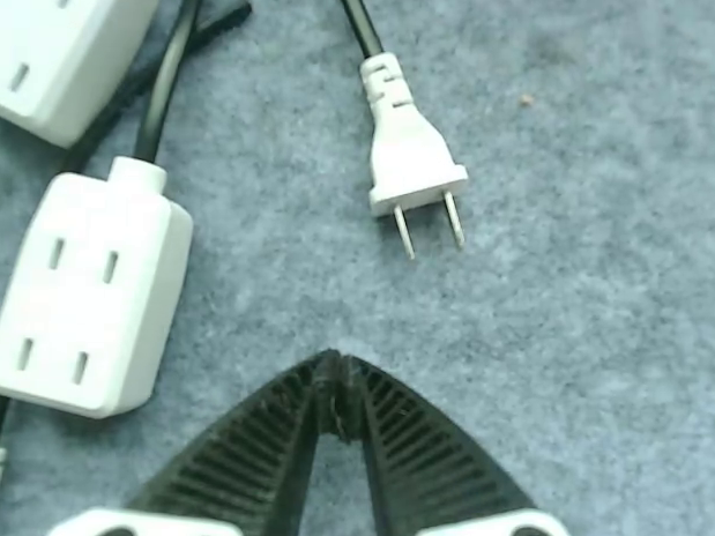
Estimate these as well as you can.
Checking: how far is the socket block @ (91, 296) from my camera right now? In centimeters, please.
11.2 centimeters.

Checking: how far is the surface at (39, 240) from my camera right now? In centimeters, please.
11.4 centimeters.

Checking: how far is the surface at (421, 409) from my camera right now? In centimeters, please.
10.1 centimeters.

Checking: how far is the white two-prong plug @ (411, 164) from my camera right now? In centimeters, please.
12.3 centimeters.

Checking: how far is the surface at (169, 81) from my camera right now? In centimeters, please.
13.0 centimeters.

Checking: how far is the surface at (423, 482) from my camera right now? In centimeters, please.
8.5 centimeters.

